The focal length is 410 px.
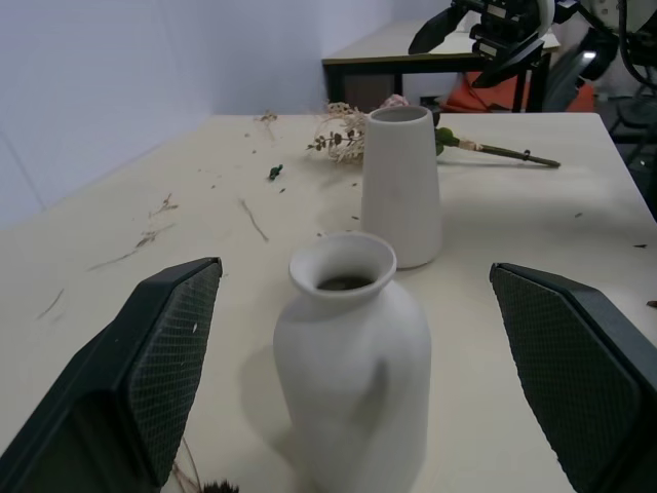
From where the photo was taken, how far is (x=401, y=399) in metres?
0.175

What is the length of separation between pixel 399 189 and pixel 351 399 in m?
0.208

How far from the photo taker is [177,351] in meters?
0.073

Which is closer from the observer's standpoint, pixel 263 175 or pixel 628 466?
pixel 628 466

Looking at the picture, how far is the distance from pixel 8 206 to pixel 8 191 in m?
0.021

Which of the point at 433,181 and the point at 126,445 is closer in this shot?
the point at 126,445

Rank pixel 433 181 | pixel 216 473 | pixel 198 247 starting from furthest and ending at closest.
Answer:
pixel 198 247 → pixel 433 181 → pixel 216 473

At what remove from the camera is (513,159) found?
580mm

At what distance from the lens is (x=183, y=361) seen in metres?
0.076

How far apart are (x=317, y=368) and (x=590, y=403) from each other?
116 mm

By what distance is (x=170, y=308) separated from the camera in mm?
72

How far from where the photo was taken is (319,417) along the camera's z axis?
17.5cm

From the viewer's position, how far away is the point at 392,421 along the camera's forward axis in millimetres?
178

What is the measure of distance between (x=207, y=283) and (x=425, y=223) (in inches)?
11.27

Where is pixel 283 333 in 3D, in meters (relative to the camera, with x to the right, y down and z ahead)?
(-0.020, 0.039, 0.184)

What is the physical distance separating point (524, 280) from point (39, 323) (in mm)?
437

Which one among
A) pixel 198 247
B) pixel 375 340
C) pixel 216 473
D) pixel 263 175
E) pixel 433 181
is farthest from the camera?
pixel 263 175

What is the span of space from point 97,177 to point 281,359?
0.601m

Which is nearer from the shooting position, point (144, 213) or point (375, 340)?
point (375, 340)

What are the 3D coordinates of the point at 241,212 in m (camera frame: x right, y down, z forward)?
(-0.114, -0.048, 0.532)

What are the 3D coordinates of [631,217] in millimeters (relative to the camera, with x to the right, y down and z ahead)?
(323, -33, 427)

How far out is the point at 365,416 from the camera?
0.561 ft

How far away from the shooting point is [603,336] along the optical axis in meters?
0.065
